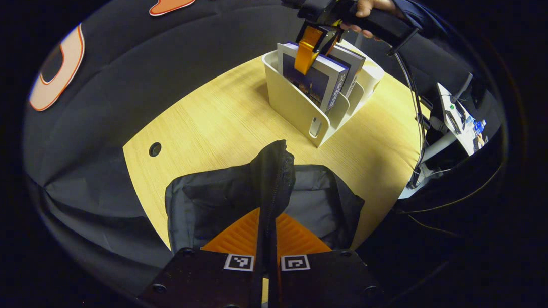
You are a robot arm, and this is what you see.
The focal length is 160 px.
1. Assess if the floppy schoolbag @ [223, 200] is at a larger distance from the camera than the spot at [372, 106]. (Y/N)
N
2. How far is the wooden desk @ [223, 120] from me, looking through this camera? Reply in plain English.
About 48.9 cm from the camera.
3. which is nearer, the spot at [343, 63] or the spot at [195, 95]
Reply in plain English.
The spot at [343, 63] is the nearer one.
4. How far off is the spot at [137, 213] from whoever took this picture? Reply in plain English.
That's 58.7 cm.
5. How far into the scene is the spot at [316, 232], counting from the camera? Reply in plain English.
33.7 cm from the camera.
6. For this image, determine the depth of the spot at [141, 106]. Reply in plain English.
Its depth is about 38.7 cm.
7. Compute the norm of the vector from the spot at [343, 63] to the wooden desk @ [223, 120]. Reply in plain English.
Approximately 40.0 cm.
